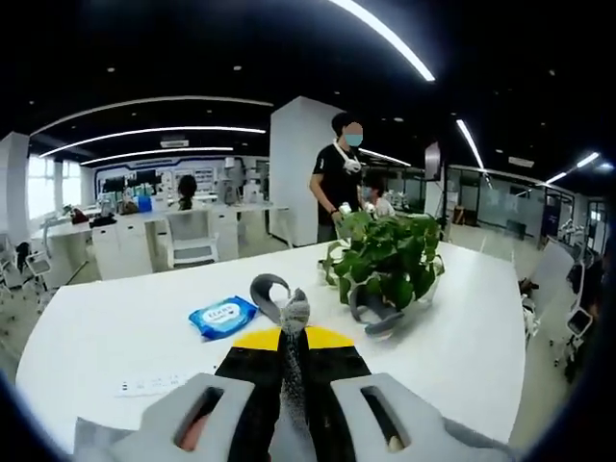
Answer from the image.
farthest of the surface at x=141, y=257 and the surface at x=285, y=169	the surface at x=285, y=169
farther one between the surface at x=301, y=213 and the surface at x=179, y=165	the surface at x=179, y=165
viewer distance to the surface at x=319, y=354	0.07 meters
